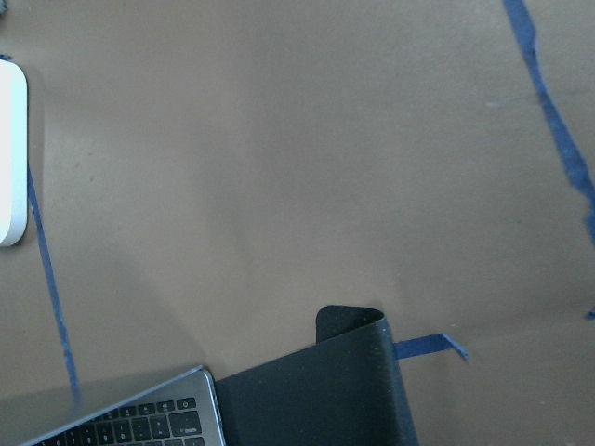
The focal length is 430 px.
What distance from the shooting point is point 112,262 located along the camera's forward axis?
1.145 ft

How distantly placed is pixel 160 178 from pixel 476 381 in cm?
25.5

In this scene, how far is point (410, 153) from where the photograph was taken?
0.254m

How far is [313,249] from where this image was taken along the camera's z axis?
0.278 metres

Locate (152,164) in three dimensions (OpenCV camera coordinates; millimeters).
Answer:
(-114, -44, 334)

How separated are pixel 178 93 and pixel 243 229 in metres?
0.117

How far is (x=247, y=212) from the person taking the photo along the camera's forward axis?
0.299 m

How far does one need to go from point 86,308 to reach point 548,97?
364 millimetres

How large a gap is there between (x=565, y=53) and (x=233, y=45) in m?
0.205

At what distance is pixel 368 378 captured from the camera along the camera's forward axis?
249 mm

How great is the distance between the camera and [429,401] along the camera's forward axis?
0.814 ft

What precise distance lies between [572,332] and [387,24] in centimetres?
20.1

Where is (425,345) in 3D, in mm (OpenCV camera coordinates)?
(73, 72, 249)

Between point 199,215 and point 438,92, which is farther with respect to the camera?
point 199,215

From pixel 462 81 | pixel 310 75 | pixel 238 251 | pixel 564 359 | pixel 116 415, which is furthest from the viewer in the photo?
pixel 116 415

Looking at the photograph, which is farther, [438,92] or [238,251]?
[238,251]

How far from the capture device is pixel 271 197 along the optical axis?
0.956 feet

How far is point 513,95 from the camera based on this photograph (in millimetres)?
232

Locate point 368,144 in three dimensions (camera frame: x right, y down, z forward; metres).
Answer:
(0.043, -0.048, 0.265)

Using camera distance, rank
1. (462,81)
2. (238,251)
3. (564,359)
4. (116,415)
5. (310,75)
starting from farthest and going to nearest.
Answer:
(116,415) → (238,251) → (310,75) → (462,81) → (564,359)

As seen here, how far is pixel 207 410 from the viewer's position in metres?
0.298

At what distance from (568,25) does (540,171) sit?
0.077m

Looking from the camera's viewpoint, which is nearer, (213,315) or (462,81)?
(462,81)
